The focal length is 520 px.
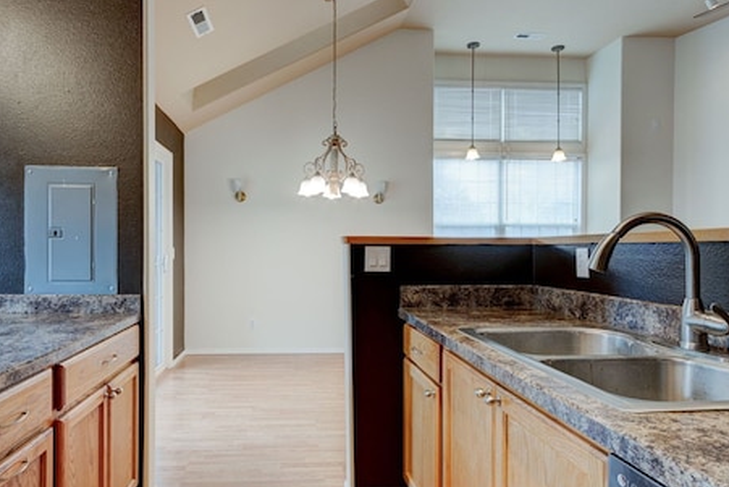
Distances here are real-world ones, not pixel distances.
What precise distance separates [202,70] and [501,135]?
12.2ft

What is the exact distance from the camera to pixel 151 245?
7.48ft

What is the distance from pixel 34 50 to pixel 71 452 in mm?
1665

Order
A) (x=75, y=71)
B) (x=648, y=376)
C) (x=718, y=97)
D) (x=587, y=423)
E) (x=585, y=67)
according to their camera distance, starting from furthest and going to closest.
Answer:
(x=585, y=67) → (x=718, y=97) → (x=75, y=71) → (x=648, y=376) → (x=587, y=423)

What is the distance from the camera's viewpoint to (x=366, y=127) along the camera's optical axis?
18.6 feet

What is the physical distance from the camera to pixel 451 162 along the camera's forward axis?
248 inches

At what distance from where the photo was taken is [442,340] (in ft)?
5.46

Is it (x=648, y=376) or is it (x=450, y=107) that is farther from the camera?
(x=450, y=107)

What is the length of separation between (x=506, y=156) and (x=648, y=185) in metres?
1.57

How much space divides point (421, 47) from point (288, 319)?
10.9ft

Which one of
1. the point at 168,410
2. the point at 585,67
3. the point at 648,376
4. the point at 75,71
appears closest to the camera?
the point at 648,376

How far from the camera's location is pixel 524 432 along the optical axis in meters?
1.11

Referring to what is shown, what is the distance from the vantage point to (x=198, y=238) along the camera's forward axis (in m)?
5.50

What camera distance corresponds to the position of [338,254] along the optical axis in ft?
18.7

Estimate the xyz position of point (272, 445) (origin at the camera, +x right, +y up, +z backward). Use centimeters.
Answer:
(-54, -117, -295)

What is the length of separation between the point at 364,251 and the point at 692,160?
502 centimetres

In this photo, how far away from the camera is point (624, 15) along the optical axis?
5255 millimetres

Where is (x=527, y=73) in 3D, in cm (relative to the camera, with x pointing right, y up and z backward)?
(199, 207, -643)

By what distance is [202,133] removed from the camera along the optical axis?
5485 mm

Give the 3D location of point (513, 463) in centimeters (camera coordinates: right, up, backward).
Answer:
(33, -50, -117)

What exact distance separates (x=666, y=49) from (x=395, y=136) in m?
3.18

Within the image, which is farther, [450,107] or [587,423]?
[450,107]

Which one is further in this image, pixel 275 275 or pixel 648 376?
pixel 275 275
